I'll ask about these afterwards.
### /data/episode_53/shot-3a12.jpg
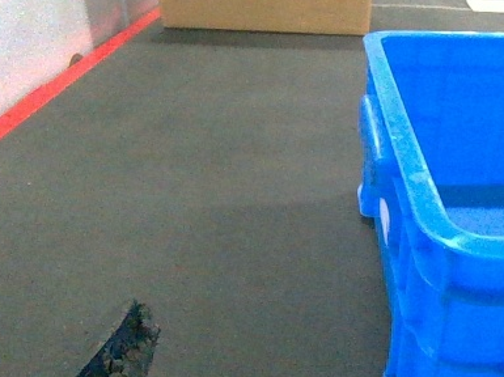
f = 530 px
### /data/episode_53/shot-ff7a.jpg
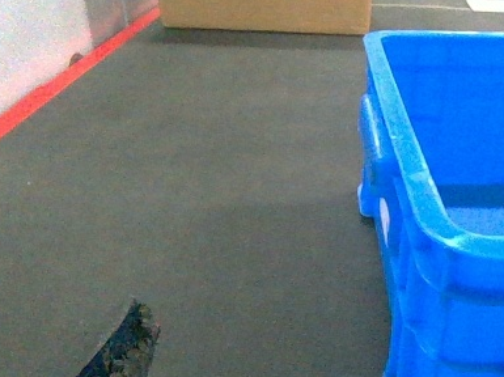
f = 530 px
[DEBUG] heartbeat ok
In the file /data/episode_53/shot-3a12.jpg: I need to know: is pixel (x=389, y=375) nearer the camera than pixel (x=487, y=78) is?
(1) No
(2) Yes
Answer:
(2) Yes
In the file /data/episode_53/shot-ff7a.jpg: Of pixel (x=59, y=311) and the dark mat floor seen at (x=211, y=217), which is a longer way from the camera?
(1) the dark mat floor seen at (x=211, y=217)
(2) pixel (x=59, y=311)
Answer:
(1) the dark mat floor seen at (x=211, y=217)
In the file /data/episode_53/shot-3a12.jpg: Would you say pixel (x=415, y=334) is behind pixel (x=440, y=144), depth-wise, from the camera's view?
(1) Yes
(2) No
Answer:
(2) No
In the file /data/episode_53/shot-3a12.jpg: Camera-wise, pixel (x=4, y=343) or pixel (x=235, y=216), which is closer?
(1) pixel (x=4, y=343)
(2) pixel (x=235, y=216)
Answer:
(1) pixel (x=4, y=343)
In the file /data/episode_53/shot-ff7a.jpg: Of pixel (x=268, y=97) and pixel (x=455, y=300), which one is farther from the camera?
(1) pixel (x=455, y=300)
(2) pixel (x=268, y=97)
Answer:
(2) pixel (x=268, y=97)
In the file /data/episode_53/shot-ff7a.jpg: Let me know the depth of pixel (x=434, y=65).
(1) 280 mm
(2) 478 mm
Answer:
(2) 478 mm
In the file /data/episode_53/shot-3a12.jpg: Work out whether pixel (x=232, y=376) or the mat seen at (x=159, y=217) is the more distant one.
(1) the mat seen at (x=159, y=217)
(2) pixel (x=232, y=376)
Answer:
(1) the mat seen at (x=159, y=217)
